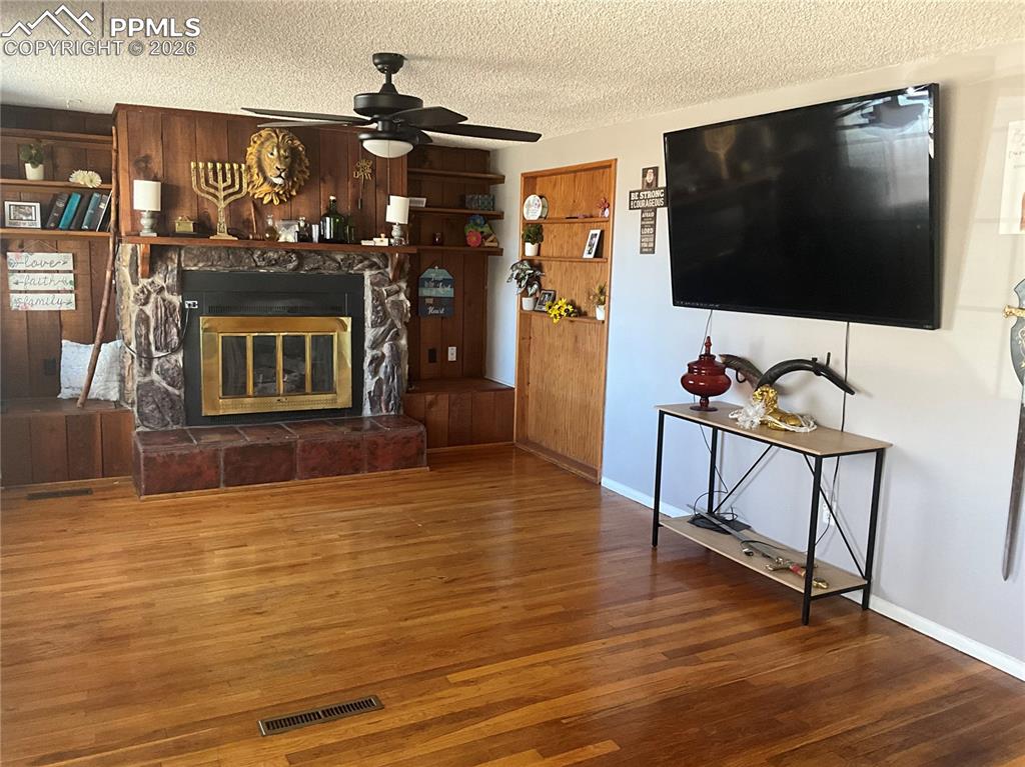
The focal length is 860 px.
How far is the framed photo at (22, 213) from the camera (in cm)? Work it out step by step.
Edges: (3, 215), (41, 215)
Physical size ~ 24.3 cm
Size in pixels = 41 - 3 = 38 px
Depth = focal length * physical size / size in pixels = 860 * 24.3 / 38 = 549.9 cm
